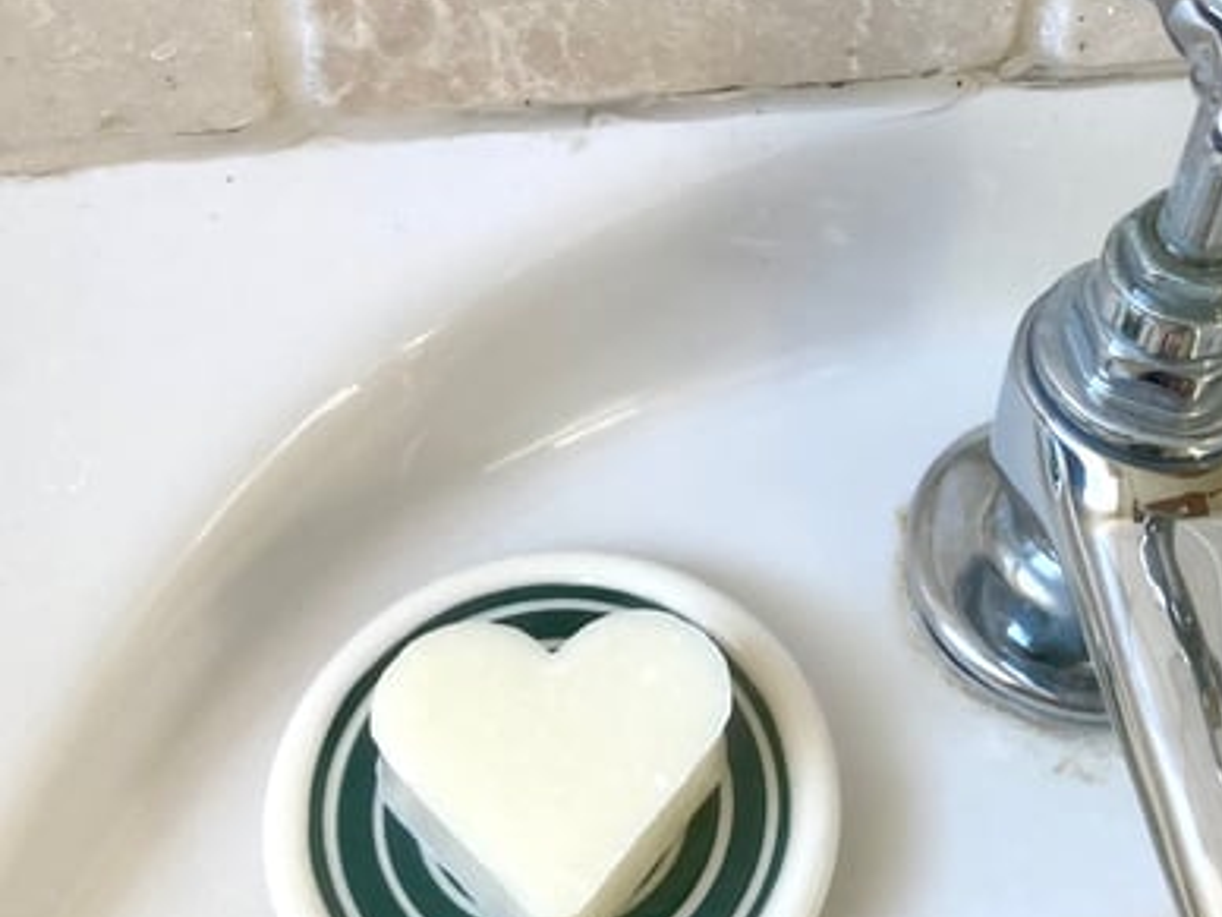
which one is more distant the heart-shaped soap at column 552, row 764 or the surface at column 615, row 367 Answer: surface at column 615, row 367
What depth would a depth sensor at the camera report for the surface at column 549, row 625? (Unit: centimetres) Roughly is fine. Digits only. Answer: 55
How far does the camera sit from the surface at column 826, row 483? (Unit: centimetres) Roughly is fine. Digits only. Answer: 59
For the log: distance between the heart-shaped soap at column 552, row 764 and the surface at column 615, row 367? (Unit: centimetres) Roughly is fine. Digits only. Answer: 10
How far back from the lens is the surface at column 171, row 688? (Unit: centimetres) Roughly is fine. Digits only. Answer: 53
What's the distance between the surface at column 171, row 688 and the surface at column 826, row 483? (Unit: centimetres) Roughly is fine. Digits only. Answer: 13
